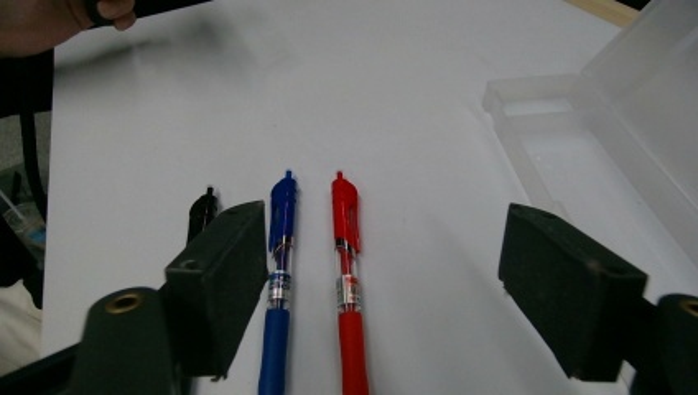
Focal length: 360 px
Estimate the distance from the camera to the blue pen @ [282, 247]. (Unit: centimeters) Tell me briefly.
Close to 19.8cm.

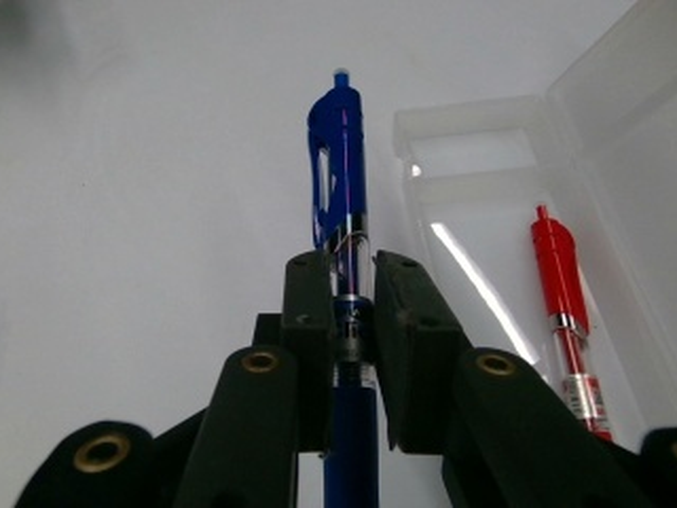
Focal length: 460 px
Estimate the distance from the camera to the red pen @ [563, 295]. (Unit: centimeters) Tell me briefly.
Close to 18.8cm.

